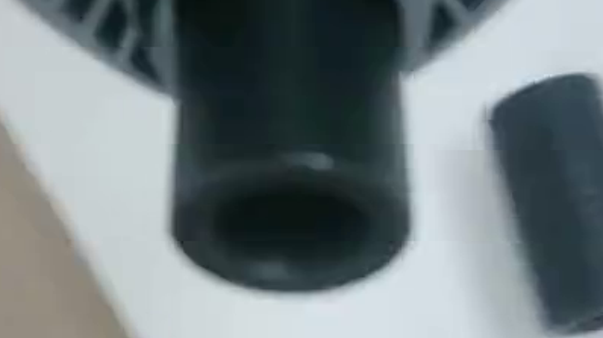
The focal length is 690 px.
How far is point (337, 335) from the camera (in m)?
0.25
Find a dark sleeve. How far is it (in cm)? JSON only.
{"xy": [288, 149], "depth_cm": 10.0}
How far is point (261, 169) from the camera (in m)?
0.10
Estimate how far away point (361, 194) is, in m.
0.11
